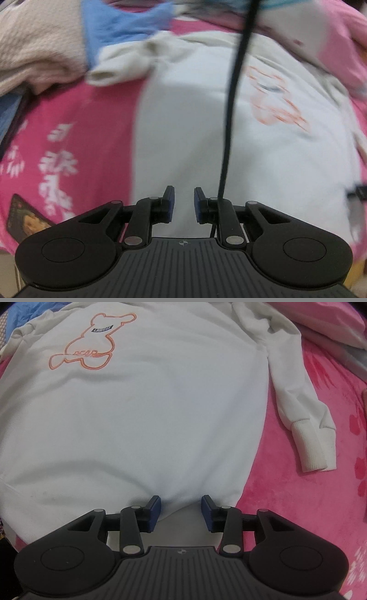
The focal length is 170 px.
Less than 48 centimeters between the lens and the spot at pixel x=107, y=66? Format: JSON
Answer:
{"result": true}
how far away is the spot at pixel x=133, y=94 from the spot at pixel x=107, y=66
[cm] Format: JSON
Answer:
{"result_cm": 7.0}
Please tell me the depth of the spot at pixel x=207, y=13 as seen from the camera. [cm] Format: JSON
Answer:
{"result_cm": 38.7}
